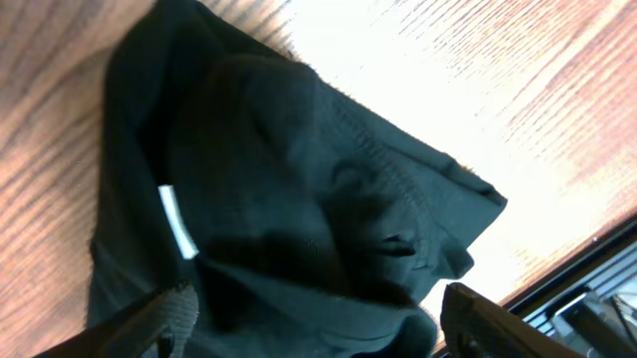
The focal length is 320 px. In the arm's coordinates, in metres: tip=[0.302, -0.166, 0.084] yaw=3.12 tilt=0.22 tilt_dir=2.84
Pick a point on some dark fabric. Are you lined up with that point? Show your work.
Dark fabric: at (336, 215)
Going straight down, the gripper lands at: (305, 251)
Gap right in the picture ≈ 0.022 m
Gap up in the picture ≈ -0.017 m, after correcting for the viewing angle (in raw pixels, the point is above the landing spot)
Picture right, in the arm's axes = (cos(yaw), sin(yaw)) = (cos(3.12), sin(3.12)) = (-1.000, 0.022)
Picture up, in the arm's axes = (-sin(yaw), cos(yaw)) = (-0.022, -1.000)
Move = gap right × picture right + gap up × picture up = 0.022 × (-1.000, 0.022) + (-0.017) × (-0.022, -1.000) = (-0.022, 0.017) m
Goal = tip + move = (0.302, -0.166) + (-0.022, 0.017) = (0.280, -0.149) m
Distance to move = √((-0.022)² + 0.017²) = 0.028 m
Lined up (within 0.02 m)? 0.028 ≥ 0.02, so no
